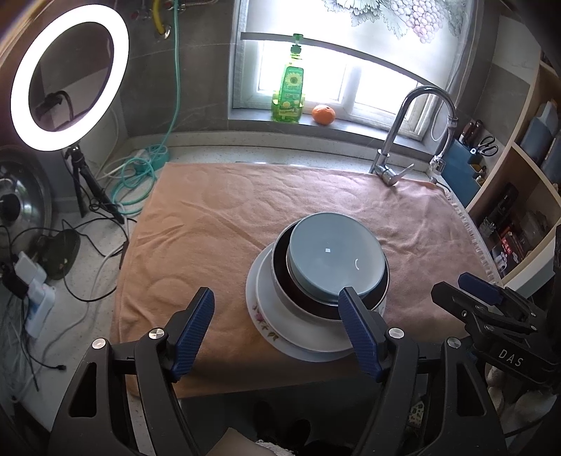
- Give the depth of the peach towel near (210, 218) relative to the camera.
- 38.7 cm
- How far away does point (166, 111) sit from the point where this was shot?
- 52.0 cm
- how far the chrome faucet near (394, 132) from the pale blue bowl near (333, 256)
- 44.4 cm
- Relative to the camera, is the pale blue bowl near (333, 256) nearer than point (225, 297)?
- yes
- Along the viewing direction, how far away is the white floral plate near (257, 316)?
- 26.6 cm
